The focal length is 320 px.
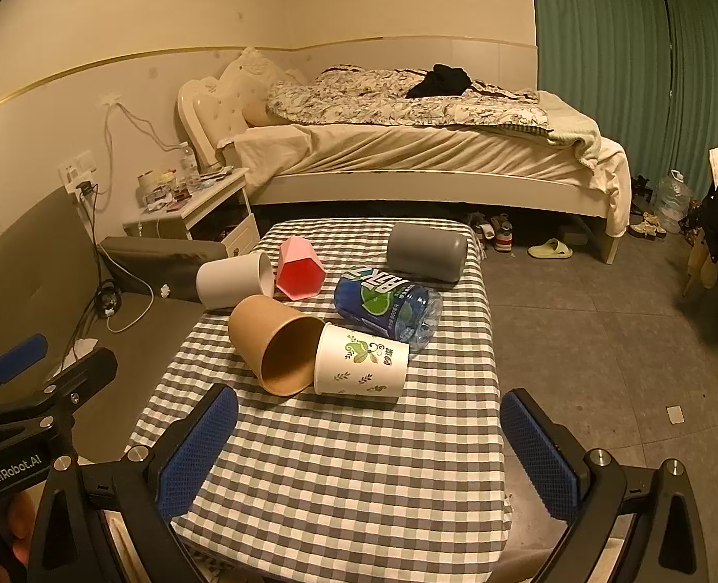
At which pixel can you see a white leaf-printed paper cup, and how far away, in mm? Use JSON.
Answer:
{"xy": [363, 362], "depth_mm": 271}

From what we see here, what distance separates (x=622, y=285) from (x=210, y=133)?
212.8 centimetres

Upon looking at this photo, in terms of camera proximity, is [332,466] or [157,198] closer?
[332,466]

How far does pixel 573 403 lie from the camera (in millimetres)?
741

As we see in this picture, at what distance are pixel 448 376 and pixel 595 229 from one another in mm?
1590

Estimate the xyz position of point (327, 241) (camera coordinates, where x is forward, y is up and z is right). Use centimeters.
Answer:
(55.5, 9.0, -5.7)

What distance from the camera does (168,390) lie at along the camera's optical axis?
0.32m

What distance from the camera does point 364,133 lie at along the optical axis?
1202 millimetres

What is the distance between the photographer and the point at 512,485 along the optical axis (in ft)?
1.98

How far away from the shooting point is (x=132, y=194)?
1.04 m

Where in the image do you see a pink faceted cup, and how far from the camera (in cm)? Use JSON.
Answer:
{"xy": [300, 269], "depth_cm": 41.2}

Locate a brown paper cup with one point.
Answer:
[276,344]

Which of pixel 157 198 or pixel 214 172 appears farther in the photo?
pixel 214 172

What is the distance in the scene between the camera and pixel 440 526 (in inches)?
7.59

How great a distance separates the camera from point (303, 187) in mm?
1360

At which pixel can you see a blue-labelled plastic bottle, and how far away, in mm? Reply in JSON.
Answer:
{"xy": [389, 306], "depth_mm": 318}

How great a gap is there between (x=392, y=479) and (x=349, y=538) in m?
0.06

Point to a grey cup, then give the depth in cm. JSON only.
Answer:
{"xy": [426, 251], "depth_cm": 40.7}

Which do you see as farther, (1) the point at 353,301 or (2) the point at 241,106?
(2) the point at 241,106

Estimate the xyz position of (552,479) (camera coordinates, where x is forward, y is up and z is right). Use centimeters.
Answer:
(6.5, -5.3, 5.4)

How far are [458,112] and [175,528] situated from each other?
56.23 inches

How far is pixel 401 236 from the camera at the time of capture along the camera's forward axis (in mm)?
419
